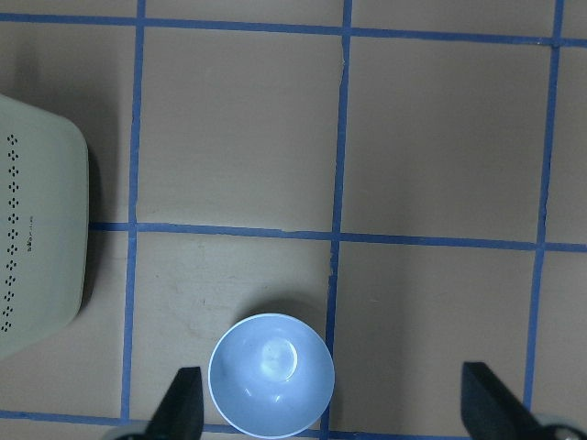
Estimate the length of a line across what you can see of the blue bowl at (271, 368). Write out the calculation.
Actual span ≈ 13.4 cm
Edges: (227, 420), (315, 332)
Apparent span = √((315 - 227)² + (420 - 332)²) = 124 px
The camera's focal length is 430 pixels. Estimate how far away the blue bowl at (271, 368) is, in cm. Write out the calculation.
Distance = focal length · actual span / apparent span = 430 · 13.4 / 124 = 46.5 cm
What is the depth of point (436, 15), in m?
0.490
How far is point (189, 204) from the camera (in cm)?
50.2
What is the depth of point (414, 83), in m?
0.493
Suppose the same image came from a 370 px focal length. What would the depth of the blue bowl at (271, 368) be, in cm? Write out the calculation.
Distance = focal length · actual span / apparent span = 370 · 13.4 / 124 = 40.0 cm
